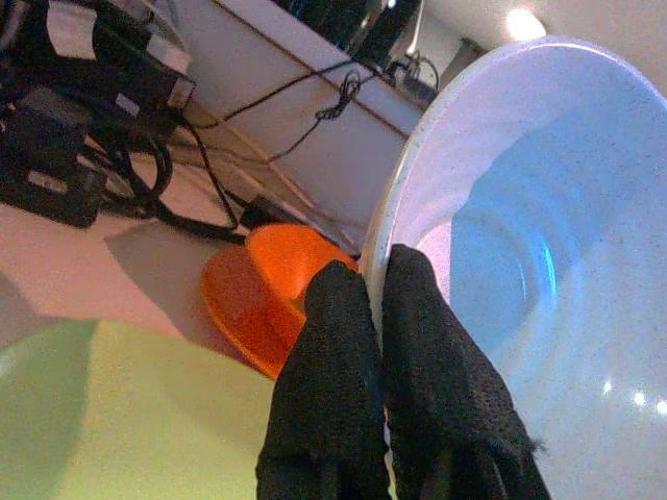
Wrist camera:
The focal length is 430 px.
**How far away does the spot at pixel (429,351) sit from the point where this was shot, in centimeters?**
Somewhere near 6.6 cm.

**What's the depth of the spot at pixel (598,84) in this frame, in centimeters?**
12.5 cm from the camera.

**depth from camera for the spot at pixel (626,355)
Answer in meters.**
It's roughly 0.169 m from the lens.

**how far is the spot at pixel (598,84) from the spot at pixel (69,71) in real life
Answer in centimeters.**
They're about 50.1 cm apart.

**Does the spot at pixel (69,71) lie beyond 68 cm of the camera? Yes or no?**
no

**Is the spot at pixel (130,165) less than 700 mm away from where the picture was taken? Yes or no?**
yes

